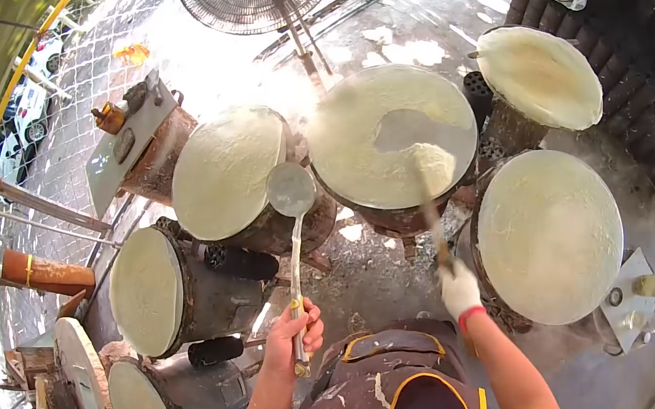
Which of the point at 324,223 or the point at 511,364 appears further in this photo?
the point at 324,223

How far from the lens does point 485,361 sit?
1.265 ft

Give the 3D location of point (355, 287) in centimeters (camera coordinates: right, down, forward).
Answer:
(13.3, 41.3, 143.4)

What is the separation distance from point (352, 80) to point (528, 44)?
0.52 meters

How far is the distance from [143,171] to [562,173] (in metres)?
1.20

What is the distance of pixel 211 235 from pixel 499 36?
96.2cm

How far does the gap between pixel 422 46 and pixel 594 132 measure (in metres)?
1.27

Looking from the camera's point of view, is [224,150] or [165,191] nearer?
[224,150]

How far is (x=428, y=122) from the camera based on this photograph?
647 mm

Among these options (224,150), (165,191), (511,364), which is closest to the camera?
(511,364)

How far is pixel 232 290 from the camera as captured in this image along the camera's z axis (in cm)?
98.4

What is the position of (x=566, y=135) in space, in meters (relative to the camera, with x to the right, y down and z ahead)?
(1.327, -0.442, 1.263)

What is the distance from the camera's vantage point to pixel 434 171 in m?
0.58

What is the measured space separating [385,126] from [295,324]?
1.576ft

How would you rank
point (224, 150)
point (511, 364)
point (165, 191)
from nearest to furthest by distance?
1. point (511, 364)
2. point (224, 150)
3. point (165, 191)

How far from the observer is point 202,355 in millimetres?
933

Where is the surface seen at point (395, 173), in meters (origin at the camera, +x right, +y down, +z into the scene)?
(0.144, -0.067, 0.624)

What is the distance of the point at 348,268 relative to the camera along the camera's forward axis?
1.43 m

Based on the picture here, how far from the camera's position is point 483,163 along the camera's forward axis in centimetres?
89.8

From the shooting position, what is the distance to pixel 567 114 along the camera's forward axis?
0.54 metres

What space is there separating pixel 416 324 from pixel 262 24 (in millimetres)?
2769

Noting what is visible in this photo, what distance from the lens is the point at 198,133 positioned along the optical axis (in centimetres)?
85.6

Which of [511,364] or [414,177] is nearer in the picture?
[511,364]
